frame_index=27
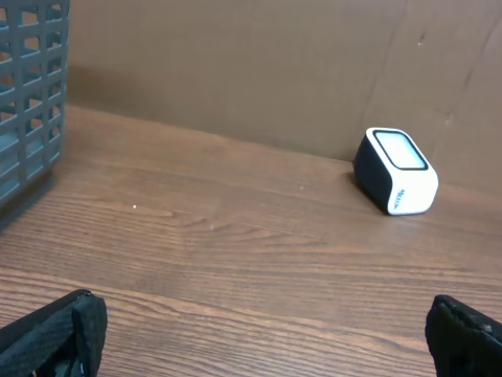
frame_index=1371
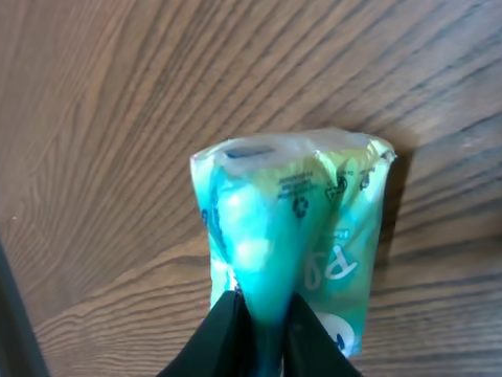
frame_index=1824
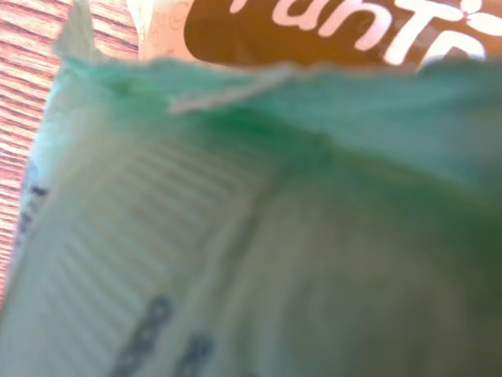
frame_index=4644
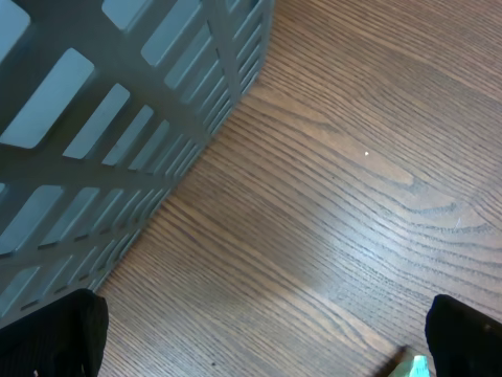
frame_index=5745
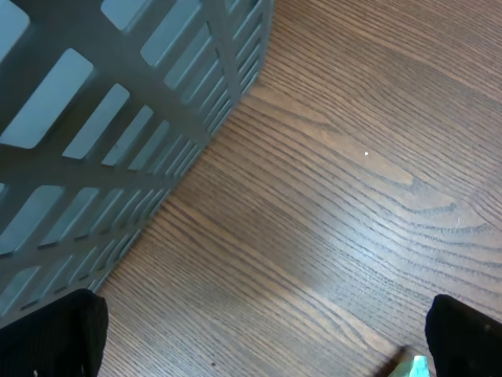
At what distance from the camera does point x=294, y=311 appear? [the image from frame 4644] Point x=294, y=311 sits about 27.7 cm away.
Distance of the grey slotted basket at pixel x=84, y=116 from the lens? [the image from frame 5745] Estimated at 11.2 cm.
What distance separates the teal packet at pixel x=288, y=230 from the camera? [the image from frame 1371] It's roughly 7.6 cm from the lens.
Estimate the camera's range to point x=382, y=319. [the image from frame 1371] 12.0 cm.
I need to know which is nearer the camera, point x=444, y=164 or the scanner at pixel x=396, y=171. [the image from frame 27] The closer one is the scanner at pixel x=396, y=171.
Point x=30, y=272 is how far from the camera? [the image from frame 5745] I'd estimate 15.1 cm.
